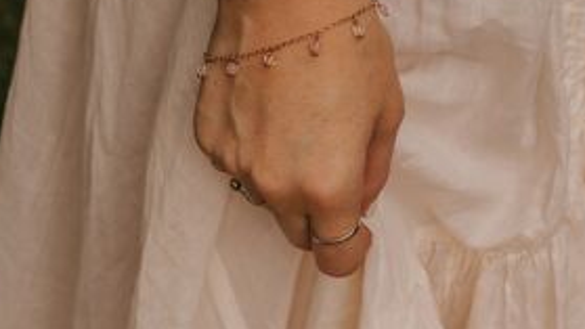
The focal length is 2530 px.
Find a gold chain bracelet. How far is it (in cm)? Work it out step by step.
Position in the image: (307, 36)
Endpoints: (198, 74), (388, 9)
Size in pixels = sqrt((388 - 198)^2 + (74 - 9)^2) = 201 px
Physical size: about 6.9 cm
Depth = focal length * physical size / size in pixels = 2530 * 6.9 / 201 = 86.9 cm
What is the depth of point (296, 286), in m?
0.967
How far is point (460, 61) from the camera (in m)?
0.919
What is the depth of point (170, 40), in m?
0.960
